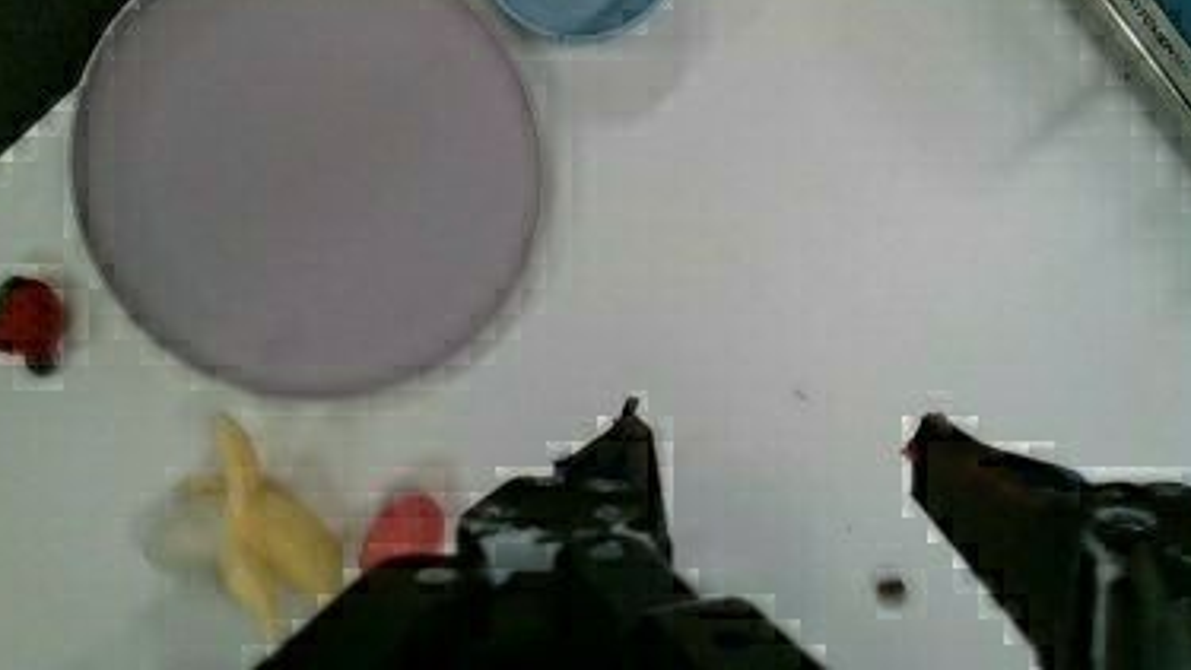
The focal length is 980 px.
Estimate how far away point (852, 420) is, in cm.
52.8
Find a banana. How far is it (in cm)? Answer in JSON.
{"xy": [252, 528], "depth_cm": 51.8}
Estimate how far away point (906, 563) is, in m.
0.524
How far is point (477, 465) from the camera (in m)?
0.533
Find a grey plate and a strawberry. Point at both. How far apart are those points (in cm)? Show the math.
Grey plate: pixel (309, 154), depth ≈ 52.5 cm
Strawberry: pixel (23, 319), depth ≈ 52.4 cm
Difference in the image plane ≈ 17.5 cm
Depth difference = 52.5 − 52.4 = 0.1 cm
Straight-line distance = √(difference in the image plane² + depth difference²) = √(17.5² + 0.1²) = 17.5 cm
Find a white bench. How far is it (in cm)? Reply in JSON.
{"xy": [801, 207], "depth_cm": 53.7}
